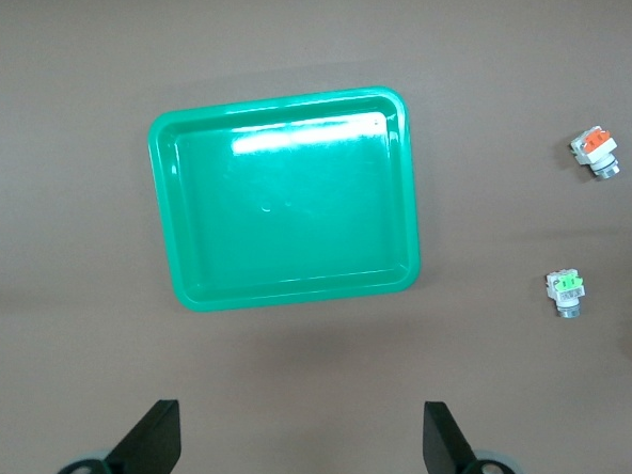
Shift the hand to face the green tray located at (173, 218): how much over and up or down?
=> 7.6 inches to the left, 3.0 inches up.
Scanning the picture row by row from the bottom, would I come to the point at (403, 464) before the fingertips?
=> Yes.
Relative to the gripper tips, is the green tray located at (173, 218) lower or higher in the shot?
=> Higher.
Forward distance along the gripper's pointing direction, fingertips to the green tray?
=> 15.1 inches.
